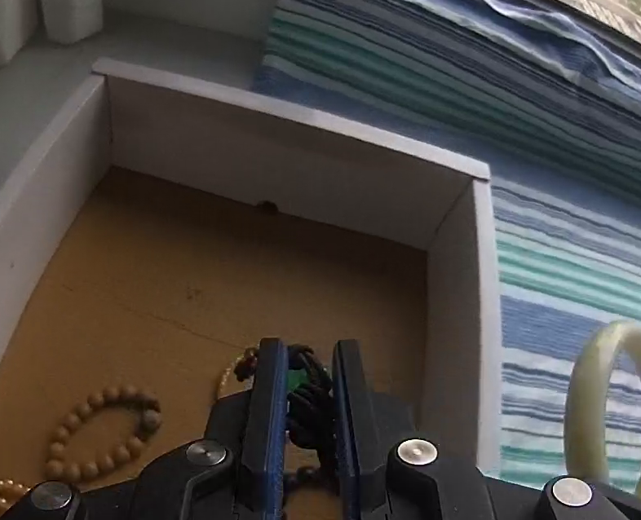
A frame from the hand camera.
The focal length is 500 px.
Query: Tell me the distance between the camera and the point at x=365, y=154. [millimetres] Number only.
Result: 355
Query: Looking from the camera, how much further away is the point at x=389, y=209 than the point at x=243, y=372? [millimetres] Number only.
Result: 71
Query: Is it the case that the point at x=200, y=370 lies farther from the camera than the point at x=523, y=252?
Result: No
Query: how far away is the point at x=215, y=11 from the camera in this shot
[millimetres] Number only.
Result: 504
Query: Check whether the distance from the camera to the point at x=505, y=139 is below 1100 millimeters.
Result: Yes
